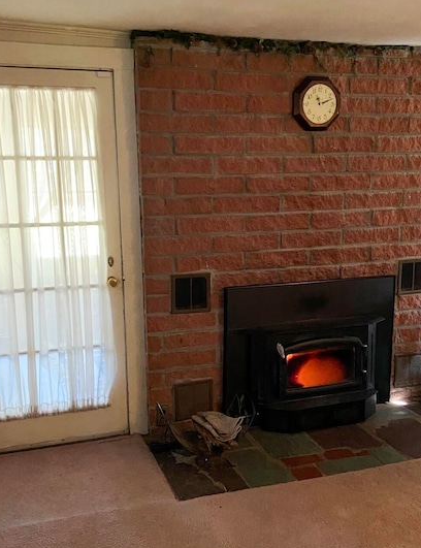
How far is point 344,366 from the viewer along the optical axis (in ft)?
13.0

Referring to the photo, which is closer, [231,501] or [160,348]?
[231,501]

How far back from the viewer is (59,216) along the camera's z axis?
3481mm

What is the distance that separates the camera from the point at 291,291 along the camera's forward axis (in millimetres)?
3869

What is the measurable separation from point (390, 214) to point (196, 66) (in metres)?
1.57

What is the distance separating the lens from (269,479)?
319cm

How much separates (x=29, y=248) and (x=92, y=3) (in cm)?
127

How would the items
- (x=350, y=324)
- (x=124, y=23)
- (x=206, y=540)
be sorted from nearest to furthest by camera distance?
(x=206, y=540), (x=124, y=23), (x=350, y=324)

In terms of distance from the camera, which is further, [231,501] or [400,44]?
[400,44]

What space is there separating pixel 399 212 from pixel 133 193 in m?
1.77

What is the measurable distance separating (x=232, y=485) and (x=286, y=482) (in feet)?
0.91

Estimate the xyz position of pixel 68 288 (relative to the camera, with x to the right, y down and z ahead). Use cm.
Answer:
(-79, 8, 353)

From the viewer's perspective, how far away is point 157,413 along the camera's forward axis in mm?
3712

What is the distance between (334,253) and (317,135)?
736 millimetres

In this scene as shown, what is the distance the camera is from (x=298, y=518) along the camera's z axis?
2.79m

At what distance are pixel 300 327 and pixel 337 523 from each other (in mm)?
1348

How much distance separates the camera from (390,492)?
3006mm

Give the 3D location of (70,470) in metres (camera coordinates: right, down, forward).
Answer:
(-0.75, 1.05, 3.34)

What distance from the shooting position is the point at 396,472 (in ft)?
10.6

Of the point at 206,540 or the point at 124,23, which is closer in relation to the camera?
the point at 206,540

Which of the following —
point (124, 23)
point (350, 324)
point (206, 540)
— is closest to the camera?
point (206, 540)

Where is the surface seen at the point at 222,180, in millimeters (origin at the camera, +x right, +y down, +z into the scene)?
(70, -544, 3718)

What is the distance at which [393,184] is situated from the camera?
413 centimetres
